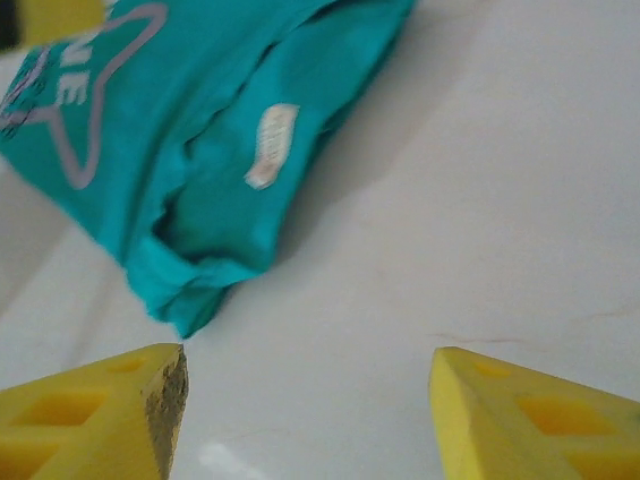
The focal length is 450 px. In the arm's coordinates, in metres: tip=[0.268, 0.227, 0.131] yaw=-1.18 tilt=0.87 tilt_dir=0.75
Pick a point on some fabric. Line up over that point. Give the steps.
Fabric: pixel (175, 126)
Where the gripper would land: (409, 366)
Gap right in the picture ≈ -0.121 m
Gap up in the picture ≈ 0.131 m
Picture right, in the arm's axes = (cos(yaw), sin(yaw)) = (cos(-1.18), sin(-1.18)) = (0.381, -0.925)
Picture up, in the arm's axes = (-sin(yaw), cos(yaw)) = (0.925, 0.381)
Move = gap right × picture right + gap up × picture up = -0.121 × (0.381, -0.925) + 0.131 × (0.925, 0.381) = (0.075, 0.162) m
New position = tip + move = (0.268, 0.227) + (0.075, 0.162) = (0.343, 0.389) m
Length of the move = √(0.075² + 0.162²) = 0.179 m
Lined up before moving (within 0.02 m)? 0.179 ≥ 0.02, so no
